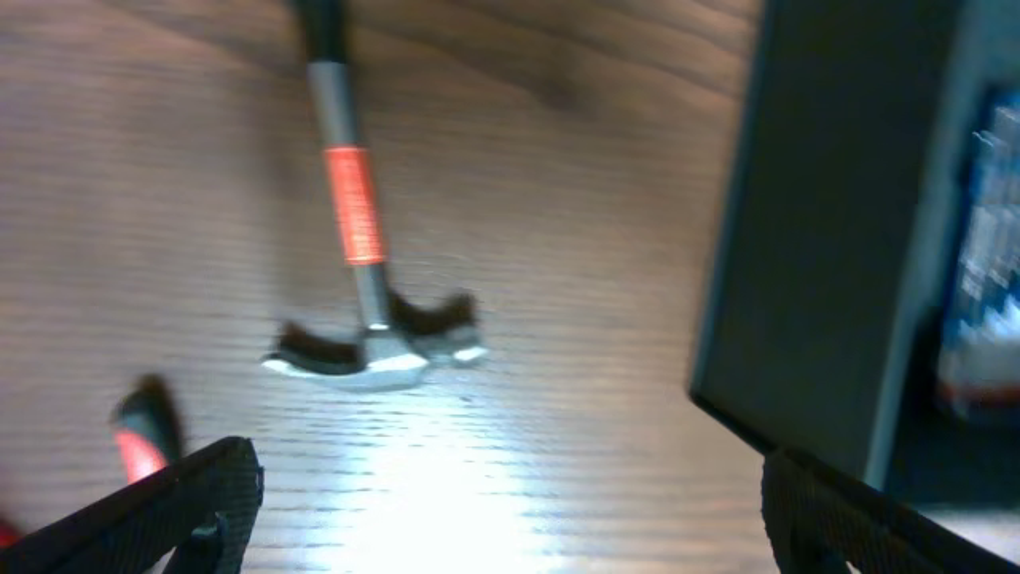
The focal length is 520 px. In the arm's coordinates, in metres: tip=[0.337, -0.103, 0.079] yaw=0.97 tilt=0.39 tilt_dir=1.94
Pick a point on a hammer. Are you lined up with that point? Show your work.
Hammer: at (384, 364)
Where the gripper would land: (459, 362)
Error right in the image ≈ -0.024 m
Error up in the image ≈ -0.001 m
Image right, in the arm's axes = (cos(yaw), sin(yaw)) = (cos(0.97), sin(0.97)) = (0.565, 0.825)
Image up, in the arm's axes = (-sin(yaw), cos(yaw)) = (-0.825, 0.565)
Move = error right · image right + error up · image up = -0.024 · (0.565, 0.825) + (-0.001) · (-0.825, 0.565) = (-0.013, -0.020) m
Target = tip + move = (0.337, -0.103) + (-0.013, -0.020) = (0.324, -0.123) m
Distance to move = √((-0.013)² + (-0.020)²) = 0.024 m
Lined up (within 0.02 m)? 0.024 ≥ 0.02, so no
